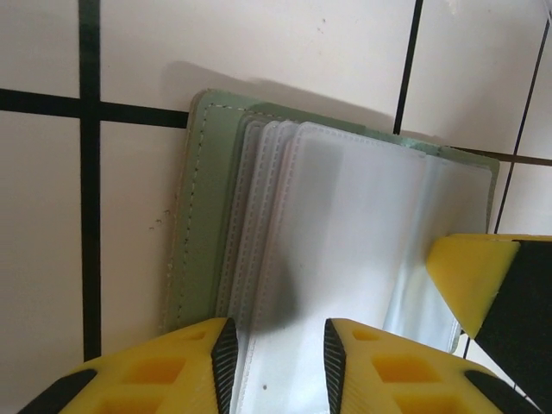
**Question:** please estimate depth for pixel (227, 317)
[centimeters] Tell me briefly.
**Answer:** Pixel (227, 317) has a depth from the camera of 9.5 cm.

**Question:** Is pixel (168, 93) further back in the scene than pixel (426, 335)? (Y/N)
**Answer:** N

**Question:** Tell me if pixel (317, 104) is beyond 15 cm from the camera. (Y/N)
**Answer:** N

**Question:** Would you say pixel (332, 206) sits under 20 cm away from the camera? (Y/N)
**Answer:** Y

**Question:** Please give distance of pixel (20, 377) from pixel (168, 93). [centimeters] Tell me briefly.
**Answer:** The distance separating pixel (20, 377) and pixel (168, 93) is roughly 7.2 cm.

